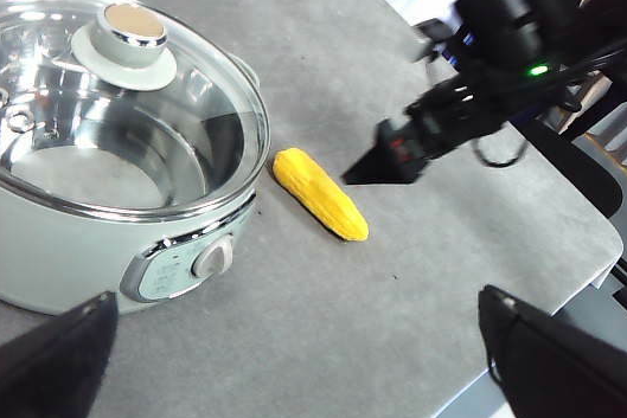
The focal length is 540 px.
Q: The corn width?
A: 4.5 cm
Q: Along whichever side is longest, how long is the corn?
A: 13.8 cm
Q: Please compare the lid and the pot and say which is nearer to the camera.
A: the pot
